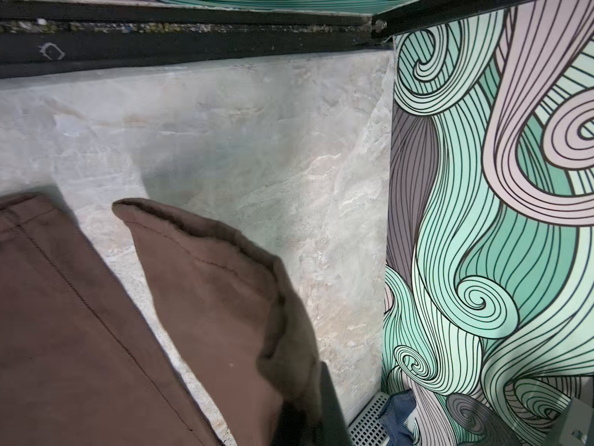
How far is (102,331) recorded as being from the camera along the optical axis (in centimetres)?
25.2

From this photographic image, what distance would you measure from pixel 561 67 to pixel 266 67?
0.34 m

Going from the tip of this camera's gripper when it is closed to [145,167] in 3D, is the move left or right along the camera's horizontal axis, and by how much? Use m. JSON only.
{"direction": "left", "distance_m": 0.142}

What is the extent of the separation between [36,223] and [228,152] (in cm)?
16.5

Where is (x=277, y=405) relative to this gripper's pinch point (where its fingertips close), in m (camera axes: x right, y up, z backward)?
(-0.013, -0.035, -0.035)

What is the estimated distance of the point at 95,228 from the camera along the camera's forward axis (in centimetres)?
22.8

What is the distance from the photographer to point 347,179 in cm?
41.0

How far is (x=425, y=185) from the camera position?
46.6cm

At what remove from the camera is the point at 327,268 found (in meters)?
0.44

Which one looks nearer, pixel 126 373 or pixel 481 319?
pixel 126 373

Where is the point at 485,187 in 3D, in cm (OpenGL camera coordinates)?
(30.2, 5.3, -38.9)

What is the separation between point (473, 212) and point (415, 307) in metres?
0.27

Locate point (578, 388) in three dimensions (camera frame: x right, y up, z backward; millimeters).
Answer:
(454, -248, -377)

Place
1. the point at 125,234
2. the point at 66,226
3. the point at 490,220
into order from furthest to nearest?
1. the point at 490,220
2. the point at 125,234
3. the point at 66,226

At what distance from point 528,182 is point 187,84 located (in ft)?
1.47

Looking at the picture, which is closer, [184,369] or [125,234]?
[125,234]

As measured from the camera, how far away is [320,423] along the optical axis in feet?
0.21

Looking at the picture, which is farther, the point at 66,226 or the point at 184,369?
the point at 184,369

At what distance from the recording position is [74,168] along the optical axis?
0.21 metres

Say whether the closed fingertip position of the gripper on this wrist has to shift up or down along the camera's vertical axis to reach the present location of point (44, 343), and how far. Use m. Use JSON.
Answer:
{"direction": "down", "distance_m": 0.047}

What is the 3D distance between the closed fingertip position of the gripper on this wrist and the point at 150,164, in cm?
22.6

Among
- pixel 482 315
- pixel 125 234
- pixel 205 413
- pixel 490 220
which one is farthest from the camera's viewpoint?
pixel 482 315

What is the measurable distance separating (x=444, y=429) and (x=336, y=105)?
2.702ft

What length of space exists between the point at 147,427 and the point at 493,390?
63.5 cm

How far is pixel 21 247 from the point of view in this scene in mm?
201

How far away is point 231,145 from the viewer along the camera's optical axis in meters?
0.28

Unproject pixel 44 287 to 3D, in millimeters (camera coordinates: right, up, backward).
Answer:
(-212, -51, -217)
